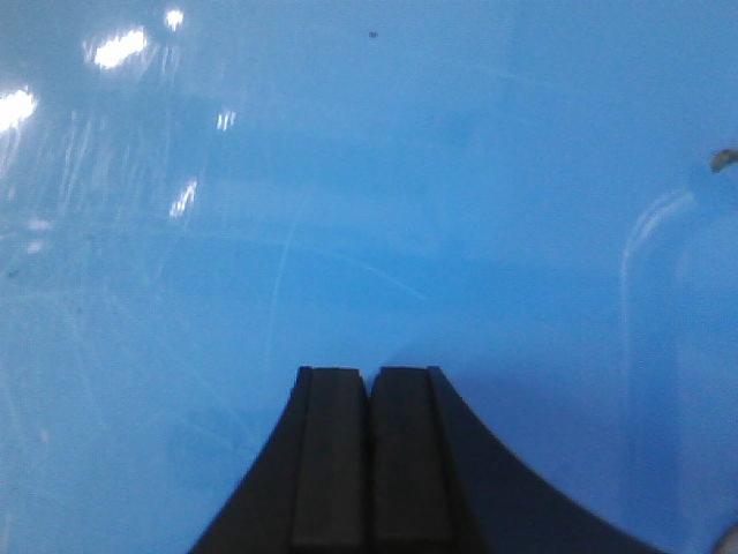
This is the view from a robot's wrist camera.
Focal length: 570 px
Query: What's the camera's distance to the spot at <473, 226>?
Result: 6.0 inches.
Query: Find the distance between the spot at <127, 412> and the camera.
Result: 5.5 inches.
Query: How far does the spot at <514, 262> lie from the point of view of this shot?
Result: 5.9 inches.
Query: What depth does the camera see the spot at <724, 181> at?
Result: 6.1 inches.
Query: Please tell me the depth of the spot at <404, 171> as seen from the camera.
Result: 6.1 inches.
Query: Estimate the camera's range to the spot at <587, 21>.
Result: 6.4 inches.
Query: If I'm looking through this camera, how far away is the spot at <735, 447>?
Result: 7.1 inches.
